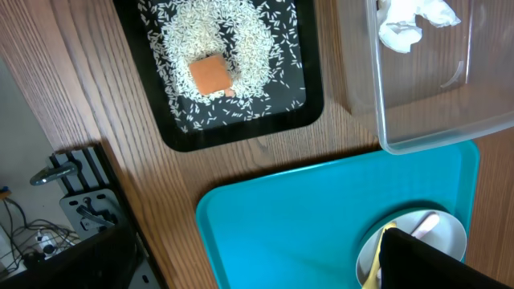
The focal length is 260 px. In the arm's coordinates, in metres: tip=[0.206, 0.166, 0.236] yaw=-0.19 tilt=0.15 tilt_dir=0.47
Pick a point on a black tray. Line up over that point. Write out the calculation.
Black tray: pixel (314, 95)
Spot straight below the gripper: (234, 102)
Error right in the picture ≈ 0.098 m
Error up in the picture ≈ 0.009 m
Picture right, in the arm's axes = (cos(yaw), sin(yaw)) = (cos(-0.19), sin(-0.19)) = (0.982, -0.189)
Picture up, in the arm's axes = (-sin(yaw), cos(yaw)) = (0.189, 0.982)
Move = error right × picture right + error up × picture up = 0.098 × (0.982, -0.189) + 0.009 × (0.189, 0.982) = (0.098, -0.010) m
Target = tip + move = (0.206, 0.166) + (0.098, -0.010) = (0.304, 0.156) m
Distance to move = √(0.098² + (-0.010)²) = 0.099 m
Lined up already (within 0.02 m)? 0.099 ≥ 0.02, so no
